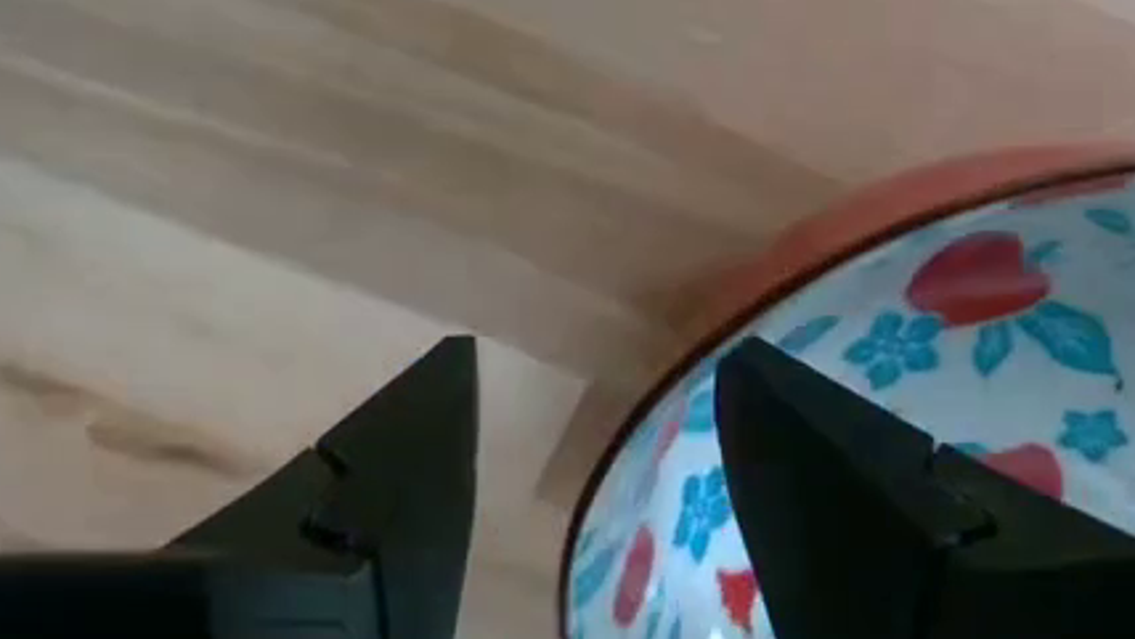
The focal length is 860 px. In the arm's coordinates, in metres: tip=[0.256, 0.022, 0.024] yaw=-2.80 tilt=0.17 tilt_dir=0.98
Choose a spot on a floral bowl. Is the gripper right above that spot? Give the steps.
Floral bowl: pixel (1088, 314)
Going straight down, the gripper lands at: (621, 228)
Offset right in the picture ~ 0.074 m
Offset up in the picture ~ -0.007 m
Picture right, in the arm's axes = (cos(yaw), sin(yaw)) = (cos(-2.80), sin(-2.80)) = (-0.942, -0.335)
Picture up, in the arm's axes = (-sin(yaw), cos(yaw)) = (0.335, -0.942)
Move = offset right * picture right + offset up * picture up = 0.074 * (-0.942, -0.335) + (-0.007) * (0.335, -0.942) = (-0.072, -0.018) m
New position = tip + move = (0.256, 0.022) + (-0.072, -0.018) = (0.184, 0.004) m
Distance to move = sqrt((-0.072)**2 + (-0.018)**2) = 0.074 m
Lined up (within 0.02 m)? 0.074 >= 0.02, so no
